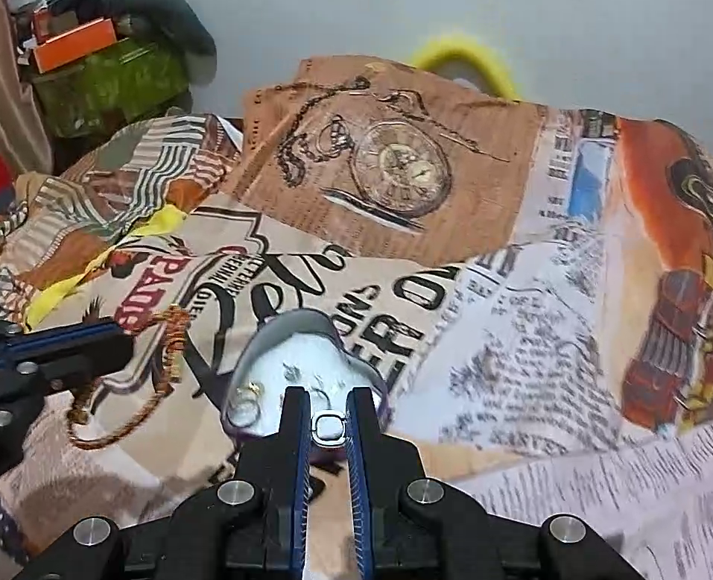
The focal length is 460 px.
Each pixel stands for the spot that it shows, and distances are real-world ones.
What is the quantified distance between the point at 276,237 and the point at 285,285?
139 millimetres

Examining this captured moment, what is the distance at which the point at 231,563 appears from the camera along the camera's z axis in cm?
6.2

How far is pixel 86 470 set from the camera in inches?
9.87

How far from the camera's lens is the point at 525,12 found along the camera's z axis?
103.4 centimetres

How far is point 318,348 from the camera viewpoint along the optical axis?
30.4 cm

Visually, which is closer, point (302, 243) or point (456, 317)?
point (456, 317)

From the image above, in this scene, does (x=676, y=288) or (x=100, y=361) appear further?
(x=676, y=288)

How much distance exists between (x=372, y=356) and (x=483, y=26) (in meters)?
1.17

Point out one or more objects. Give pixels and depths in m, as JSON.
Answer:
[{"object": "tin", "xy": [293, 338], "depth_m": 0.312}]

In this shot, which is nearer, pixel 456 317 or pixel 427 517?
pixel 427 517

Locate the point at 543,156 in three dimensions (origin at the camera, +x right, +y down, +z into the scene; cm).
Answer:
(27.3, -19.1, 60.9)

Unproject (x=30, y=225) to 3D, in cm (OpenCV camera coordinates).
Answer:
(-64.6, -13.1, 74.7)

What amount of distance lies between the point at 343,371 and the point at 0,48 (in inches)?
70.86

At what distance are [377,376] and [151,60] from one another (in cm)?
157.1

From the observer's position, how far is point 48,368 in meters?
0.14

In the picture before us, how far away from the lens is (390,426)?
0.28 metres

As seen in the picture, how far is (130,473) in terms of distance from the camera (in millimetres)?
257

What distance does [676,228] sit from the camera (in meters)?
0.45
